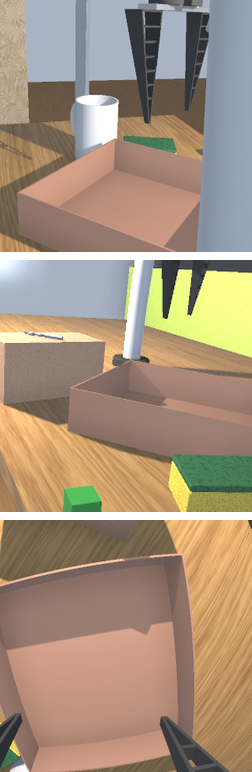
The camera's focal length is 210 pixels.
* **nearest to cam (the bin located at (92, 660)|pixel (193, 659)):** pixel (193, 659)
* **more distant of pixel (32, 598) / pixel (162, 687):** pixel (162, 687)
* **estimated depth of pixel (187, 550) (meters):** 0.249
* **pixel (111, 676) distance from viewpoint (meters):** 0.268
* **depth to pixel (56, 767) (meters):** 0.236
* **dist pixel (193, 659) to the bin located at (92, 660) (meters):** 0.124
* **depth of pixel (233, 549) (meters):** 0.258
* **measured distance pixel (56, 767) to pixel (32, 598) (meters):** 0.229
